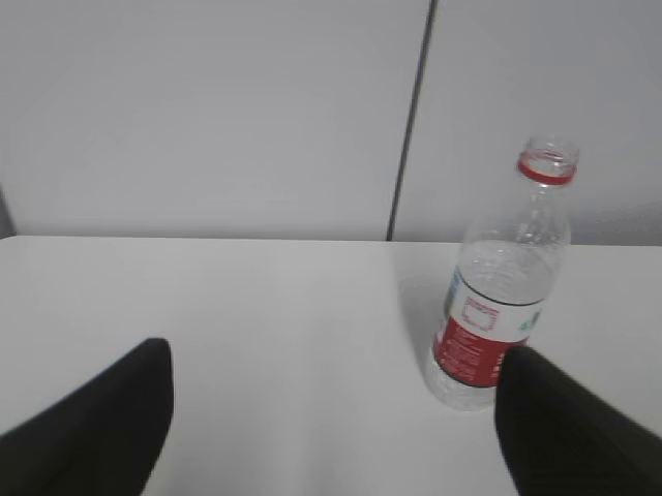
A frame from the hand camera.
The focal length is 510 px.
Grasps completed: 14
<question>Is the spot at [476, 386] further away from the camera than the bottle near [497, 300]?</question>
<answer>Yes.</answer>
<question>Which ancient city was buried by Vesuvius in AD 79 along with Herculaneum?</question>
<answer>Pompeii</answer>
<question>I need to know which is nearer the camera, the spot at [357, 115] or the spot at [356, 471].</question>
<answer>The spot at [356, 471].</answer>
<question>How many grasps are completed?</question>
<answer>14 grasps have been completed.</answer>
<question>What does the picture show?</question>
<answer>A clear bottle with a red and white label stands on a white surface in front of two dark gripper fingers.</answer>
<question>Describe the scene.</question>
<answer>A clear plastic bottle with a red and white label stands on a plain white surface, toward the right. Behind it is a pale grey panel with a dark vertical seam. Two dark gripper fingers reach in from the bottom corners.</answer>
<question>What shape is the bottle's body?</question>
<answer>It is roughly cylindrical, narrowing toward the neck.</answer>
